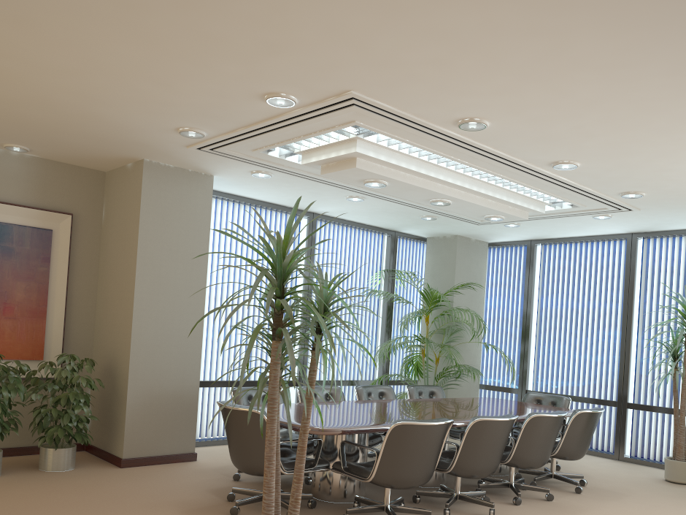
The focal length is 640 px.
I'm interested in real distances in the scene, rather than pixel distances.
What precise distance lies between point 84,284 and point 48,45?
11.5 ft

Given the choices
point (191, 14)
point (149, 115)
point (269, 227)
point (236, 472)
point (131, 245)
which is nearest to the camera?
point (191, 14)

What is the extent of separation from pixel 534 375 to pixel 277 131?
6.16 meters

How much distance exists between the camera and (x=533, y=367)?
380 inches

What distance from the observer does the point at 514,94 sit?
4212mm

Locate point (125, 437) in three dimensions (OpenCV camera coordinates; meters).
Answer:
(-2.14, 1.76, 6.15)

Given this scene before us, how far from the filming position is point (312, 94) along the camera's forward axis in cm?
444

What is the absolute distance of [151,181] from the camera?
650cm

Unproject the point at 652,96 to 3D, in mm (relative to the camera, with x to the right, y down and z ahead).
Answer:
(1907, -983, 4102)

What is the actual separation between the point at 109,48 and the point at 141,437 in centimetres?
386

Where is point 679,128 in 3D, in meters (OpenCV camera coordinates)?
(2.36, -0.89, 4.63)

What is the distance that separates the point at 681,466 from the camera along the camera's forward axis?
278 inches

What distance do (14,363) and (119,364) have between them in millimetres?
1043

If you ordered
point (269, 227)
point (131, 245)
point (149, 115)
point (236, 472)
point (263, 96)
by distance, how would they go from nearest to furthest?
1. point (263, 96)
2. point (149, 115)
3. point (236, 472)
4. point (131, 245)
5. point (269, 227)

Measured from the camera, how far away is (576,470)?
7.52 metres

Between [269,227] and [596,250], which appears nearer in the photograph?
[269,227]

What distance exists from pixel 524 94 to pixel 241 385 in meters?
2.74

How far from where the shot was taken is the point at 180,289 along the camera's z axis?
21.8ft

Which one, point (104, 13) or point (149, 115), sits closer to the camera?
point (104, 13)

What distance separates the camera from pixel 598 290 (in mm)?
9016

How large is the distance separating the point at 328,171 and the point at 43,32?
8.54 feet

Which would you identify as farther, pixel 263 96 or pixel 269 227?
pixel 269 227

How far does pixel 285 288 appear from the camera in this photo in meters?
2.86
